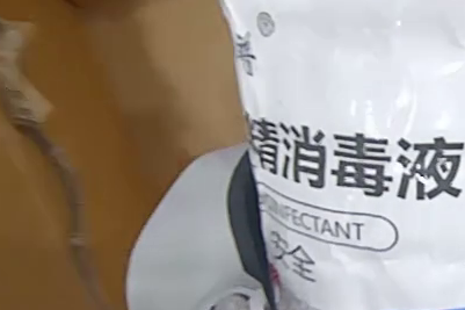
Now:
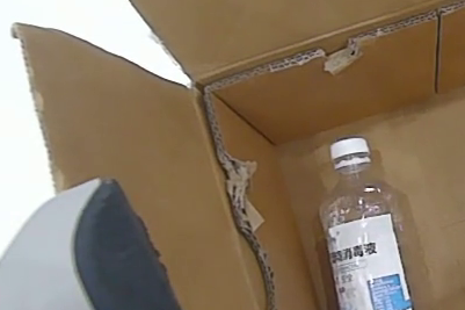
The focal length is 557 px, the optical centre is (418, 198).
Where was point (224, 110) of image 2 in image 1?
out of view
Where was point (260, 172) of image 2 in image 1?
[42, 39]
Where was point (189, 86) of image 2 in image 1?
out of view
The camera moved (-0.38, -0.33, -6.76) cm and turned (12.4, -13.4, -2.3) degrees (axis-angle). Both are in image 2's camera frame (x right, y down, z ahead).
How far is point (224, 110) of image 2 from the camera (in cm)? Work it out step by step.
Match in image 1: out of view, so can't triangulate
Depth ≈ 34.9 cm
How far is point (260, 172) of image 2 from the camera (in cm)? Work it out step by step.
Match in image 1: (42, 39)
Lens distortion: too large to triangulate
Depth ≈ 38.6 cm
